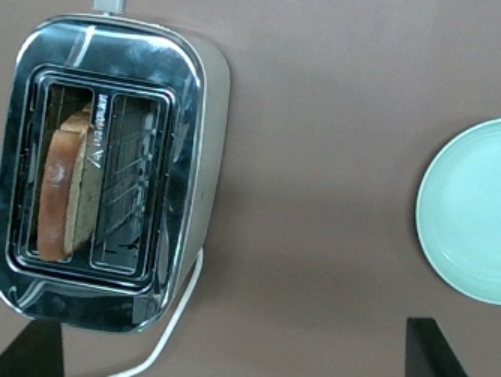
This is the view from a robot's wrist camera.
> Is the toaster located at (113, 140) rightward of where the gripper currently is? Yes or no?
no
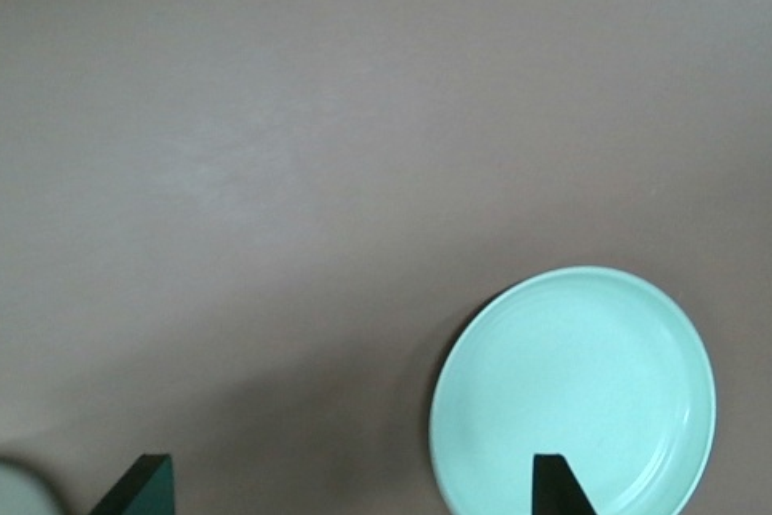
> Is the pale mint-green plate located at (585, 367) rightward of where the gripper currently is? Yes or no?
yes
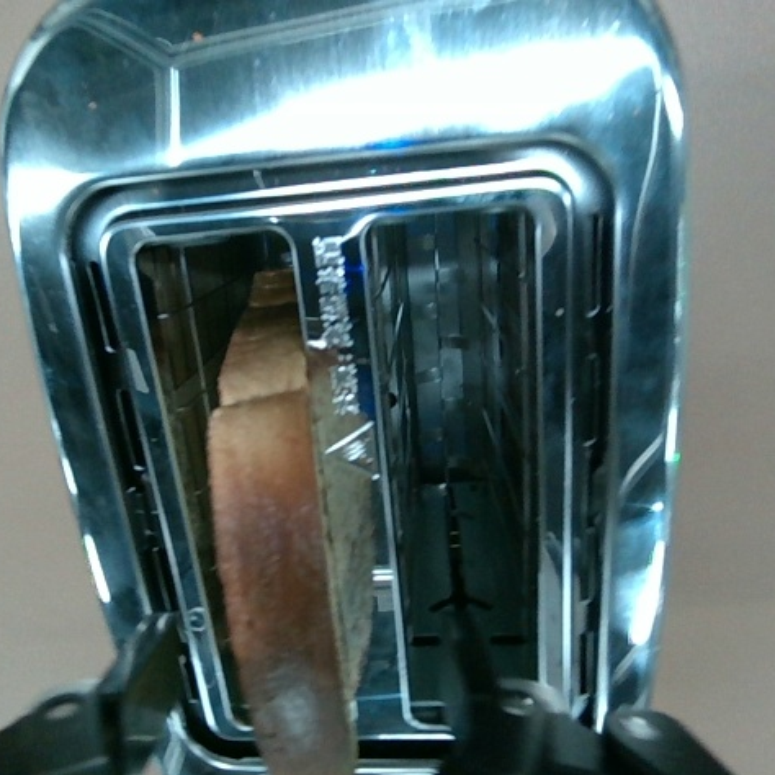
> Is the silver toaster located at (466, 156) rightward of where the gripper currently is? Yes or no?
yes
